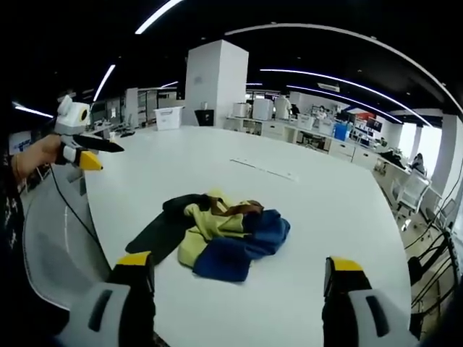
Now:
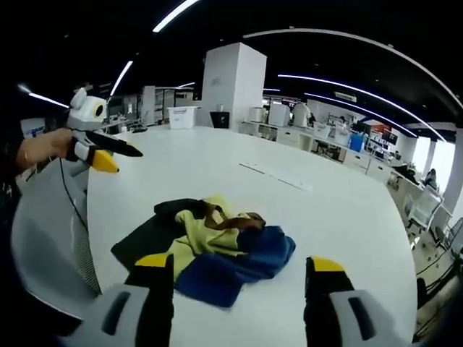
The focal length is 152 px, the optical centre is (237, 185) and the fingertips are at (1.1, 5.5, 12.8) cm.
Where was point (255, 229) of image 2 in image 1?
[255, 213]
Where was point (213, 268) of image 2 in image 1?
[225, 249]
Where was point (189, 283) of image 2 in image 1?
[205, 265]
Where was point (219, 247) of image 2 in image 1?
[227, 231]
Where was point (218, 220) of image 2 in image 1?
[222, 209]
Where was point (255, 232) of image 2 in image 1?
[255, 216]
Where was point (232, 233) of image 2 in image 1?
[237, 218]
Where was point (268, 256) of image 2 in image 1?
[269, 234]
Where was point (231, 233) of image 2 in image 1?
[236, 218]
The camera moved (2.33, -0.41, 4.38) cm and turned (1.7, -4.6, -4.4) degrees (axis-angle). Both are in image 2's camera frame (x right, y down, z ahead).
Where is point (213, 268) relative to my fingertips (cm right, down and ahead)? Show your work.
Same point in image 1: (225, 249)
Lens distortion: too large to triangulate
Depth by eye ≈ 18.2 cm
Right of the camera ≈ -3.2 cm
Down from the camera ≈ 11.2 cm
Offset = (right, down, depth) - fingertips = (-3.2, 11.2, 18.2) - (1.1, 5.5, 12.8) = (-4.3, 5.7, 5.4) cm
Is that point where the fingertips would close? no
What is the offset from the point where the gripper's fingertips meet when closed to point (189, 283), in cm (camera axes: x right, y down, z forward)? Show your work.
Same point in image 1: (205, 265)
Lens distortion: too large to triangulate
Depth by eye ≈ 17.3 cm
Right of the camera ≈ -6.6 cm
Down from the camera ≈ 13.5 cm
Offset = (right, down, depth) - fingertips = (-6.6, 13.5, 17.3) - (1.1, 5.5, 12.8) = (-7.7, 8.0, 4.5) cm
Is that point where the fingertips would close? no
